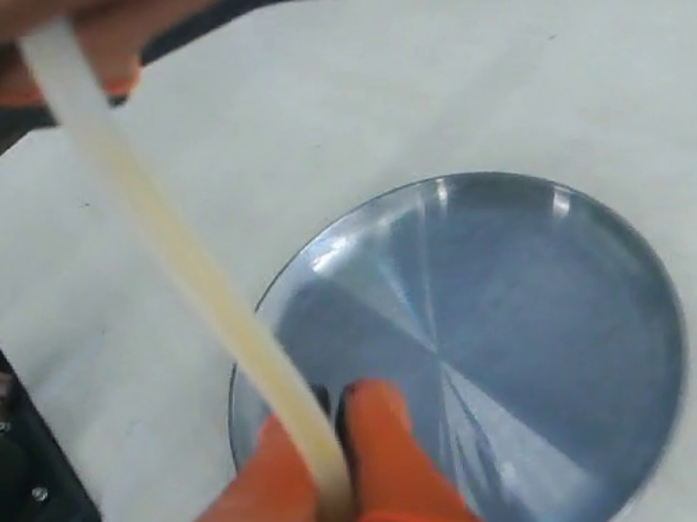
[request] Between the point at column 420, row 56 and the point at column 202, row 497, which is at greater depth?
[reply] point at column 420, row 56
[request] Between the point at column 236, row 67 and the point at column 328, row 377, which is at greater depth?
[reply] point at column 236, row 67
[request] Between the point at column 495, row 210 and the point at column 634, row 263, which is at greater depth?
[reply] point at column 495, row 210
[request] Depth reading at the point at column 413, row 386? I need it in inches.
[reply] 15.9
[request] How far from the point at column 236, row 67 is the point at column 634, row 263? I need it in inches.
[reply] 18.7
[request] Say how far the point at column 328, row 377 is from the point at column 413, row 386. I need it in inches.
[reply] 2.2
